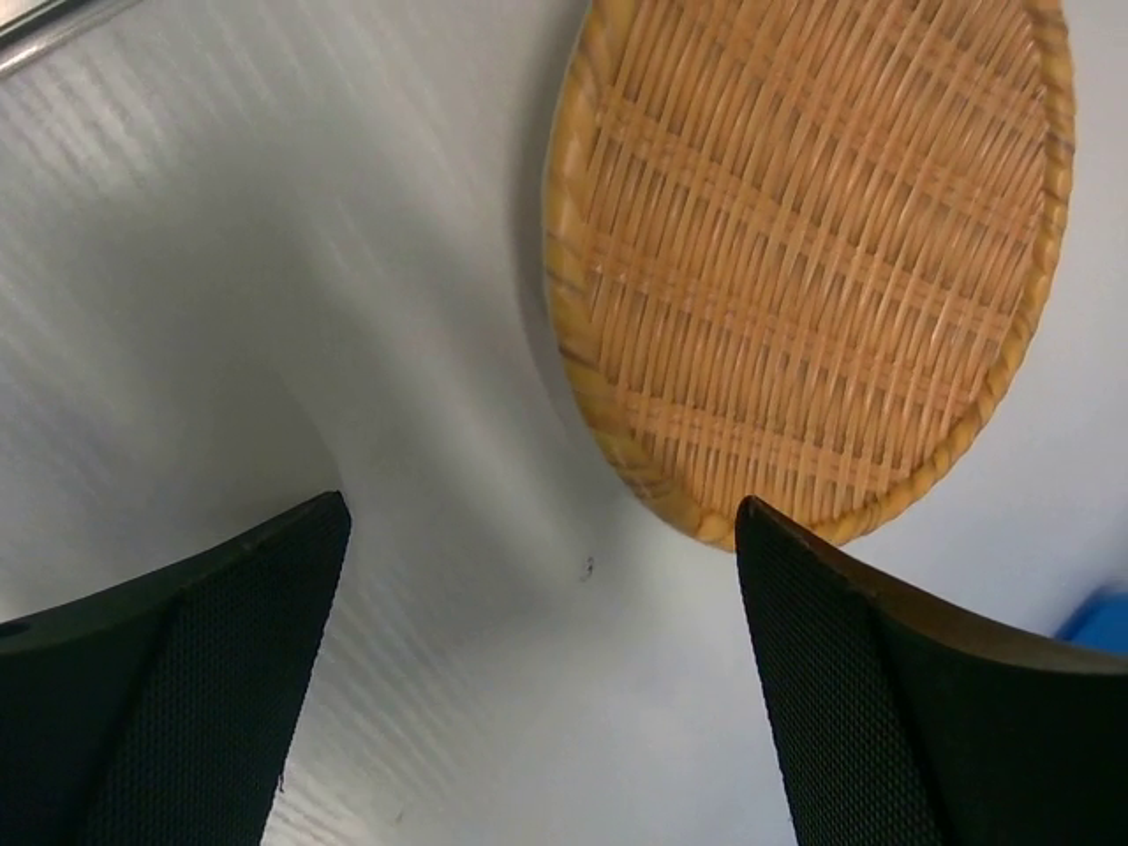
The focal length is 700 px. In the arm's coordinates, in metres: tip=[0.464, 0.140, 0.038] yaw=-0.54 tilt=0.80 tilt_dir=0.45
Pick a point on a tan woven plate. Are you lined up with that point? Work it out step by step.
Tan woven plate: at (804, 194)
Where the gripper would land, going straight down: (499, 482)
Gap right in the picture ≈ 0.077 m
Gap up in the picture ≈ 0.068 m
Picture right, in the arm's axes = (cos(yaw), sin(yaw)) = (cos(-0.54), sin(-0.54)) = (0.858, -0.514)
Picture up, in the arm's axes = (-sin(yaw), cos(yaw)) = (0.514, 0.858)
Move = gap right * picture right + gap up * picture up = 0.077 * (0.858, -0.514) + 0.068 * (0.514, 0.858) = (0.101, 0.019) m
Goal = tip + move = (0.464, 0.140) + (0.101, 0.019) = (0.565, 0.159) m
Distance to move = sqrt(0.101^2 + 0.019^2) = 0.103 m
Lined up (within 0.02 m)? 0.103 >= 0.02, so no
